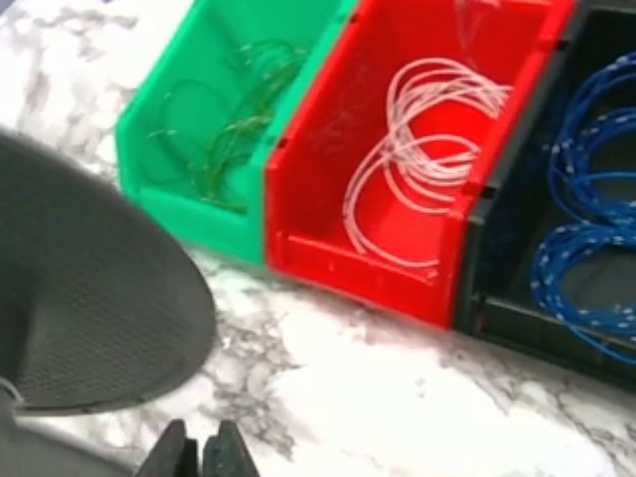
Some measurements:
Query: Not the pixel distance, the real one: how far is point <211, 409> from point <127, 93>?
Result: 296 millimetres
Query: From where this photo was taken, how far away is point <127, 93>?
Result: 646 millimetres
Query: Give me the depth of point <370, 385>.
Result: 448 millimetres
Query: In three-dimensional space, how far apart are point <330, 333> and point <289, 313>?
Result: 32 millimetres
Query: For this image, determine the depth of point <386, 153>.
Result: 514 millimetres
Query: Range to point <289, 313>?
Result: 490 millimetres
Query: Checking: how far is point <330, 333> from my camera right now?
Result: 473 millimetres
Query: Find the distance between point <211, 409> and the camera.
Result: 474 millimetres
